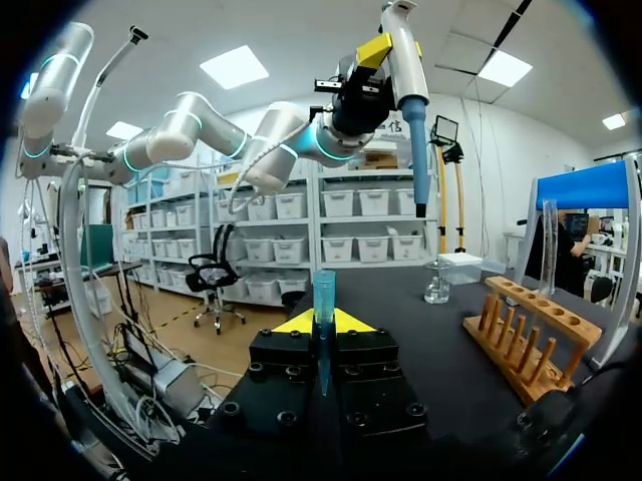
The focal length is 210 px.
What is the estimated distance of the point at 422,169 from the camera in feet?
0.43

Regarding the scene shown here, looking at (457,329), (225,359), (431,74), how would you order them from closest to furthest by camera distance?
(457,329) < (225,359) < (431,74)

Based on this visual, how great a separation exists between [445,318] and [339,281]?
359mm

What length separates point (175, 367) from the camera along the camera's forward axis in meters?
0.62

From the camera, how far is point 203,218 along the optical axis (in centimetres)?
225.2

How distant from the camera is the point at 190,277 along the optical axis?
1.60 metres

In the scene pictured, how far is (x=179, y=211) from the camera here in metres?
2.21

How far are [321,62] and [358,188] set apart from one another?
5.007ft

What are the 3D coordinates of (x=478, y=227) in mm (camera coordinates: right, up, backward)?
(1903, 74, -2120)

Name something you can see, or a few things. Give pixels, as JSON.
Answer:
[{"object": "glass test tube", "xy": [548, 235]}, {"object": "small glass beaker", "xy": [435, 283]}, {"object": "rack", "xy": [528, 336]}]

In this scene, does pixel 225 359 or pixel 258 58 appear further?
pixel 258 58

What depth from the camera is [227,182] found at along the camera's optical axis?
2142mm

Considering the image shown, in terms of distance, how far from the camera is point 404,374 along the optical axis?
0.20 metres

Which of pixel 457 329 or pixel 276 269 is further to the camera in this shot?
pixel 276 269

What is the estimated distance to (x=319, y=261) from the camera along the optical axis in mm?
1964

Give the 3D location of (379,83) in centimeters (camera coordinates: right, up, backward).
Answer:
(6.8, 18.8, -21.0)

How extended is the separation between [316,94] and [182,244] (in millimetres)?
2600

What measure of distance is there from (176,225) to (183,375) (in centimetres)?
222.6
